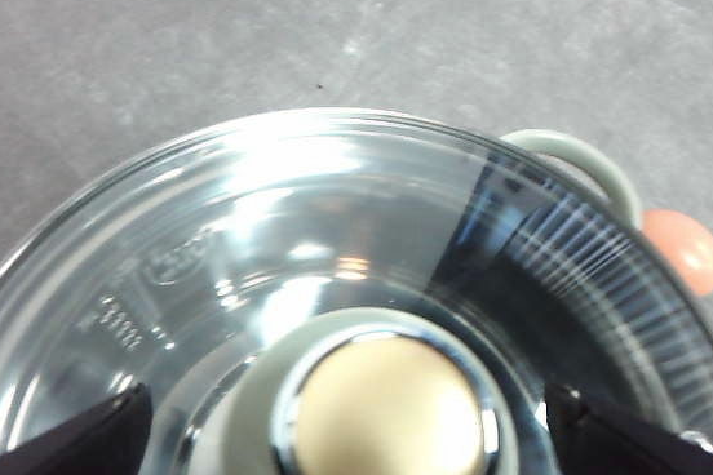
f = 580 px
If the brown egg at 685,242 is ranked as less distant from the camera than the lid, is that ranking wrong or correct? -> wrong
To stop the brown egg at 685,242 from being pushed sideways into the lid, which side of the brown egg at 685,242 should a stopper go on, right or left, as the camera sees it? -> left
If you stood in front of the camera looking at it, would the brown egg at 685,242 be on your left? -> yes
